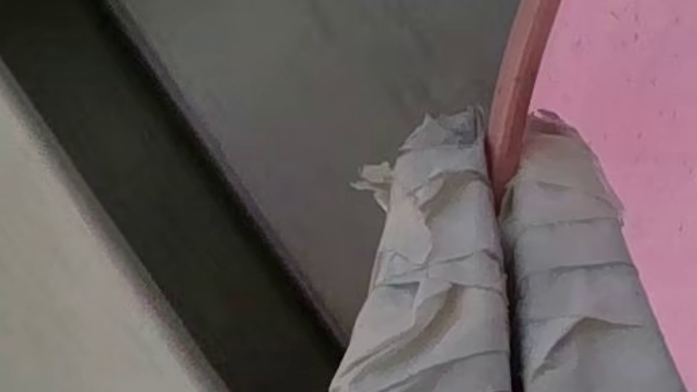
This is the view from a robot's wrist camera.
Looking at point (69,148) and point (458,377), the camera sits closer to point (458,377).
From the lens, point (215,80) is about 20.6in away.
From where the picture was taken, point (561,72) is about 5.5in away.
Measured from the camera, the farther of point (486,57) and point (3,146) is point (486,57).
